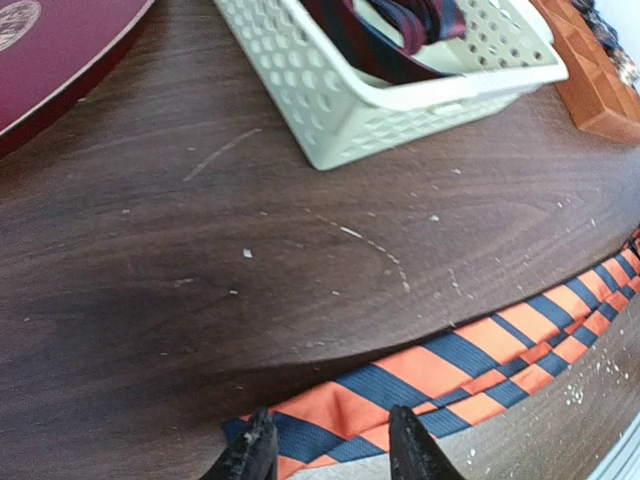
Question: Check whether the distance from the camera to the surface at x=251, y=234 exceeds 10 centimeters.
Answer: yes

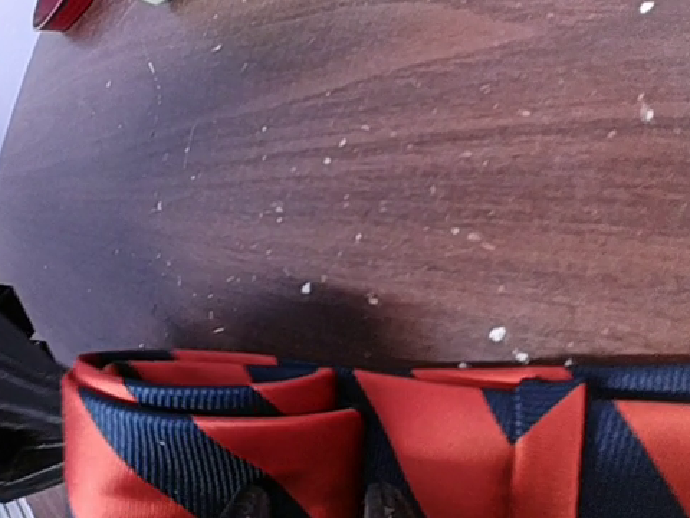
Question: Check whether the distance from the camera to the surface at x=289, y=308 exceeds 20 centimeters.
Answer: no

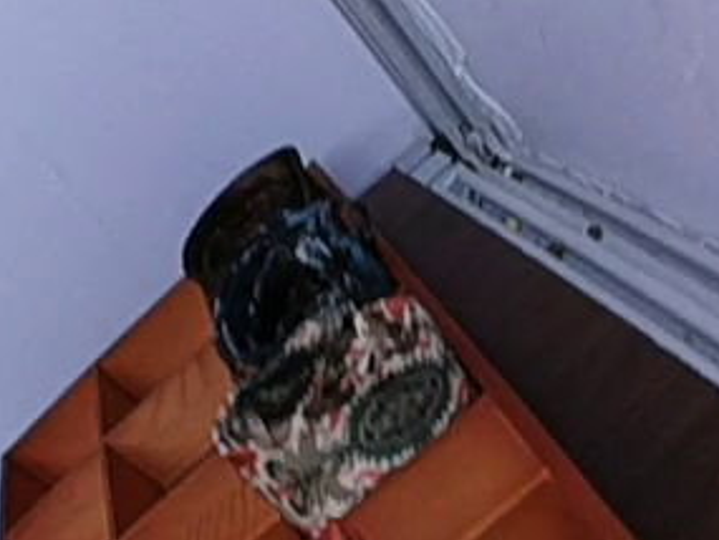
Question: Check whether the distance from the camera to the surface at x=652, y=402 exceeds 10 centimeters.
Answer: yes

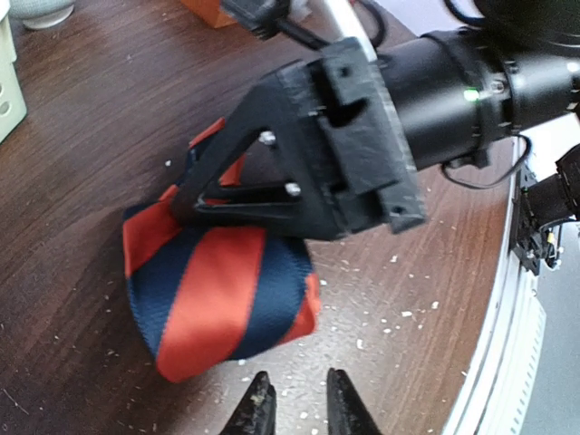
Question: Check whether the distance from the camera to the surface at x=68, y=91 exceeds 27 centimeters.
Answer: no

